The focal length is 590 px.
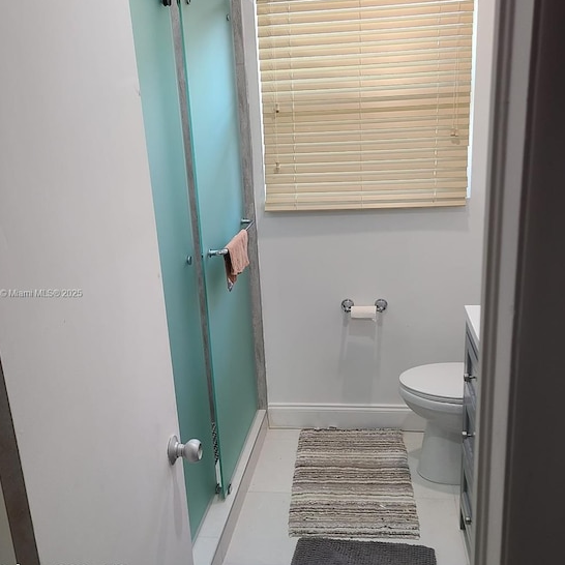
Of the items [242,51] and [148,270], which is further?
[242,51]

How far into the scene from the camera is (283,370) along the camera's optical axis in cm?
310

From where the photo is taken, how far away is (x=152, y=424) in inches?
47.4

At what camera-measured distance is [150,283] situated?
1194 mm

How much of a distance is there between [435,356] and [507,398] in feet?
8.10

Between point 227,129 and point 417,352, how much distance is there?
1.42 m

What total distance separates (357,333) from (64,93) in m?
2.29

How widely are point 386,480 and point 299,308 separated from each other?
36.1 inches

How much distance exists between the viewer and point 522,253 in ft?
1.70

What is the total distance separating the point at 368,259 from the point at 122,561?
6.69 feet

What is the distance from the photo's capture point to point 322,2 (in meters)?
2.58

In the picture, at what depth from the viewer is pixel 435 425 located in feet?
8.39

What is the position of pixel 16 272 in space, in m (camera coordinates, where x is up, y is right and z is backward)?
(0.01, -0.34, -0.75)

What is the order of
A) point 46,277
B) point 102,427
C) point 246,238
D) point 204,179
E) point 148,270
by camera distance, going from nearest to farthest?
point 46,277 → point 102,427 → point 148,270 → point 204,179 → point 246,238

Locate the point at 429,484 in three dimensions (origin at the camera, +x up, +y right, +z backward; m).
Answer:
(-0.89, 0.65, -2.61)

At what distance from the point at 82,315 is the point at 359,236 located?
6.79ft

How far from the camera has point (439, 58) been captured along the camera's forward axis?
8.43 ft

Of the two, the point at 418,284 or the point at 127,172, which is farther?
the point at 418,284

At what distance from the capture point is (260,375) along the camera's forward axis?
3.11 metres

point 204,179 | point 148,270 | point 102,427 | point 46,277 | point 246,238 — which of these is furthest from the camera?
point 246,238

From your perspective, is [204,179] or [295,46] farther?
[295,46]

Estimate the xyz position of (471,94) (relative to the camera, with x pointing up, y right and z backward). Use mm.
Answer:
(816, 821, -2596)

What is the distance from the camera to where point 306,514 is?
243 centimetres
